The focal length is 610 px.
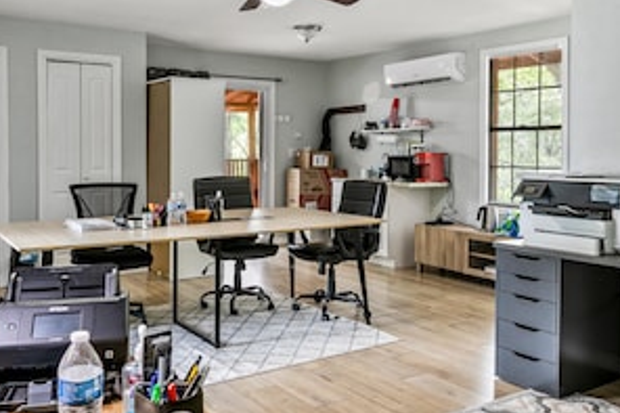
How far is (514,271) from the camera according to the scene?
11.3ft

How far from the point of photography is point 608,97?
3.66 meters

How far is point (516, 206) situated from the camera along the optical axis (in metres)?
5.85

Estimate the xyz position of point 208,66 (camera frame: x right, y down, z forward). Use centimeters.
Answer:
(-120, -165, 694)

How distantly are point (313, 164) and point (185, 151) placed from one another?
6.75 ft

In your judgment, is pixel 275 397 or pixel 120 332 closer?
pixel 120 332

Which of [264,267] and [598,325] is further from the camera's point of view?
[264,267]

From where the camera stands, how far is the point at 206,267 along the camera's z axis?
6029 millimetres

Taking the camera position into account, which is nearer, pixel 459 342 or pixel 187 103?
pixel 459 342

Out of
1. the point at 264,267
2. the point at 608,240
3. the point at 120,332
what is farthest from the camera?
the point at 264,267

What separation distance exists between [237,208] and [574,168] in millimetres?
2536

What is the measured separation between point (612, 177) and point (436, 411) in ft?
5.00

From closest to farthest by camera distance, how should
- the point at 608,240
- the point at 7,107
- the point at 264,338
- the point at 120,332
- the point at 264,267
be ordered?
1. the point at 120,332
2. the point at 608,240
3. the point at 264,338
4. the point at 7,107
5. the point at 264,267

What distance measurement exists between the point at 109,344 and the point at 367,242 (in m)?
3.49

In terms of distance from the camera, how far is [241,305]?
495 centimetres

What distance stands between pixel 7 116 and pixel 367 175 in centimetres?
401

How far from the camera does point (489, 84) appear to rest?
6.16 metres

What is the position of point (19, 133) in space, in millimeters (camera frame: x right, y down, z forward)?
(-2649, -669, 5275)

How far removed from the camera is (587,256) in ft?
10.3

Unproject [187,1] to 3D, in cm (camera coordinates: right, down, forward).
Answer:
(-98, -163, 466)

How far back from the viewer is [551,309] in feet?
10.8

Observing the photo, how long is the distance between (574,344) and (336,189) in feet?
13.4

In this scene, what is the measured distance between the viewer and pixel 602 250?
10.3 ft
